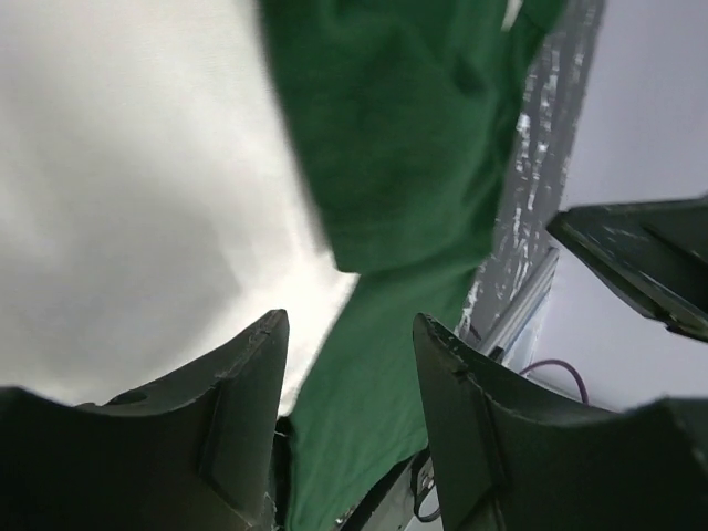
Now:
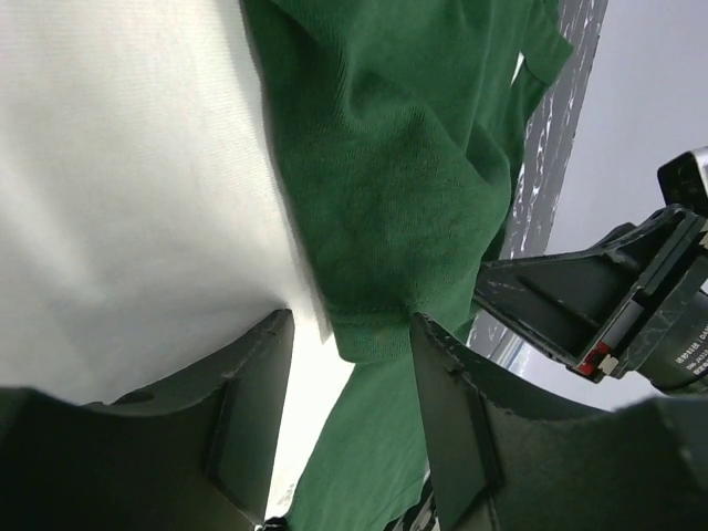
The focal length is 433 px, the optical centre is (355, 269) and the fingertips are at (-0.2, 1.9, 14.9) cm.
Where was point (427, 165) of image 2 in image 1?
[406, 77]
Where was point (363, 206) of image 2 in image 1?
[349, 118]
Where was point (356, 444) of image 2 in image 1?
[359, 370]
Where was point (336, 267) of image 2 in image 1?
[329, 177]
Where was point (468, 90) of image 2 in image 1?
[451, 11]
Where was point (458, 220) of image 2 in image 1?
[436, 130]
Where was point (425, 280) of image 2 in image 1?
[411, 191]
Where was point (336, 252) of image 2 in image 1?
[328, 163]
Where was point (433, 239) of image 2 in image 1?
[414, 150]
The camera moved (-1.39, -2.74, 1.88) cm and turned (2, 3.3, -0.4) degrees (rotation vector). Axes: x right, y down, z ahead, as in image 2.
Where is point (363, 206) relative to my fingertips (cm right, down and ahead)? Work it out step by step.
Same point in image 1: (349, 118)
Lens distortion: small
Corrected for the turn = (349, 118) rotated by (-2, -3.3, 0.4) degrees = (325, 134)
Disparity in y = 134 − 206 = -72 px
Pixels from centre = 134 − 269 = -135 px
Depth = (focal length × move down − pixels from centre × move ahead) / disparity = (433 × (-2.74) − (-135) × 1.88) / (-72) = (-1186.42 − (-253.8)) / (-72) = -932.62 / (-72) = 13.0 cm
Right of the camera = (x − centre x) × depth / focal length = (363 − 355) × 13.0 / 433 = 0.2 cm
Down from the camera = (y − centre y) × depth / focal length = (206 − 269) × 13.0 / 433 = -1.9 cm
From the fingertips = (right, down, depth) − fingertips = (0.2, -1.9, 13.0) − (-0.2, 1.9, 14.9) = (0.4, -3.8, -1.9) cm
Between the fingers? no
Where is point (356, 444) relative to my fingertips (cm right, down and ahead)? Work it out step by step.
Same point in image 1: (359, 370)
Lens distortion: small
Corrected for the turn = (359, 370) rotated by (-2, -3.3, 0.4) degrees = (333, 386)
Disparity in y = 386 − 444 = -58 px
Pixels from centre = 386 − 269 = 117 px
Depth = (focal length × move down − pixels from centre × move ahead) / disparity = (433 × (-2.74) − 117 × 1.88) / (-58) = (-1186.42 − 219.96) / (-58) = -1406.38 / (-58) = 24.2 cm
Right of the camera = (x − centre x) × depth / focal length = (356 − 355) × 24.2 / 433 = 0.1 cm
Down from the camera = (y − centre y) × depth / focal length = (444 − 269) × 24.2 / 433 = 9.8 cm
From the fingertips = (right, down, depth) − fingertips = (0.1, 9.8, 24.2) − (-0.2, 1.9, 14.9) = (0.3, 7.9, 9.3) cm
Between the fingers? no
